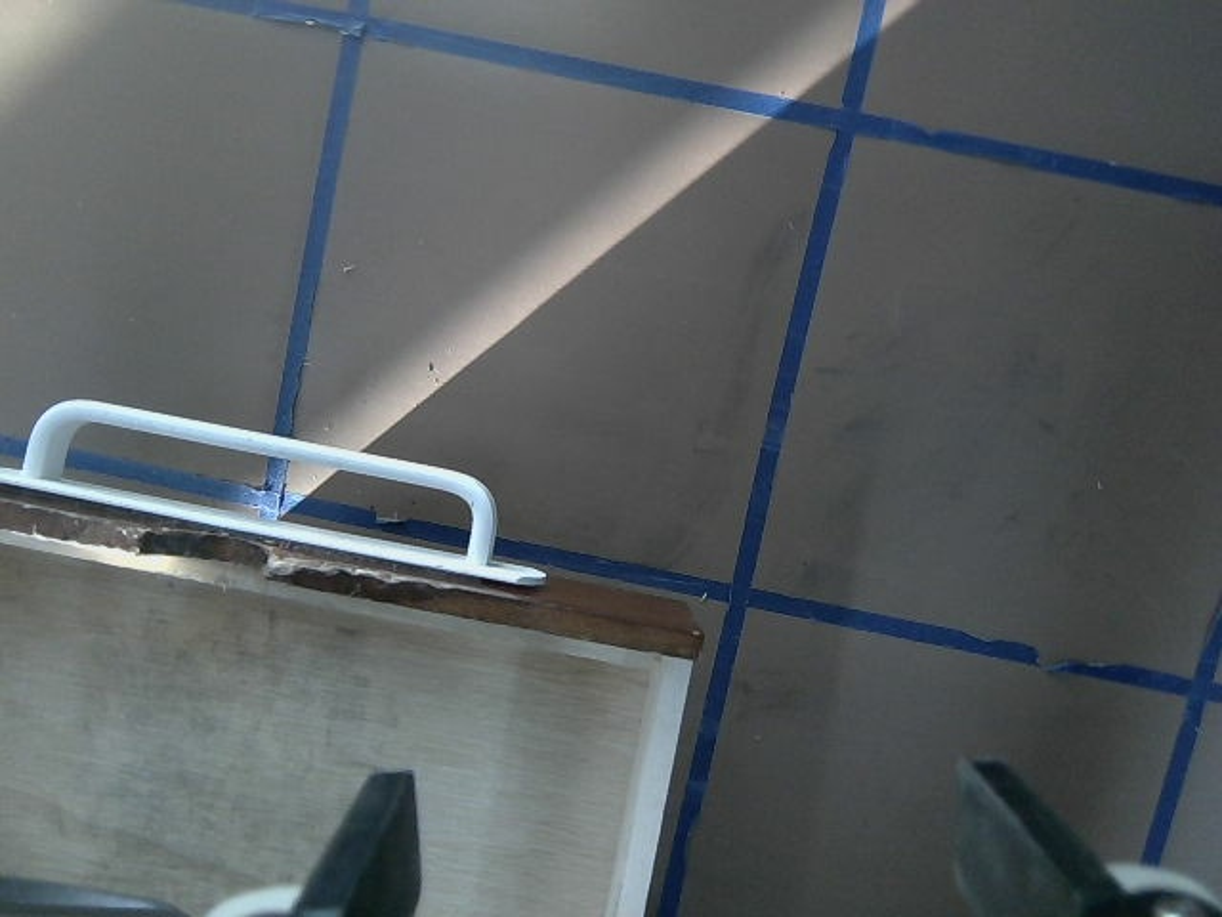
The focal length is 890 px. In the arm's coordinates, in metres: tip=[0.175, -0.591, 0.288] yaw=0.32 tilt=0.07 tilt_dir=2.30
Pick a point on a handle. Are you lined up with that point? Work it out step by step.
Handle: pixel (52, 434)
Spot straight below the gripper: (668, 635)
Offset right in the image ~ -0.210 m
Offset up in the image ~ 0.066 m
Image right, in the arm's axes = (cos(yaw), sin(yaw)) = (cos(0.32), sin(0.32)) = (0.949, 0.315)
Image up, in the arm's axes = (-sin(yaw), cos(yaw)) = (-0.315, 0.949)
Move = offset right * image right + offset up * image up = -0.210 * (0.949, 0.315) + 0.066 * (-0.315, 0.949) = (-0.220, -0.004) m
New position = tip + move = (0.175, -0.591) + (-0.220, -0.004) = (-0.045, -0.595) m
Length of the move = sqrt((-0.220)**2 + (-0.004)**2) = 0.220 m
Lined up (within 0.02 m)? 0.220 >= 0.02, so no
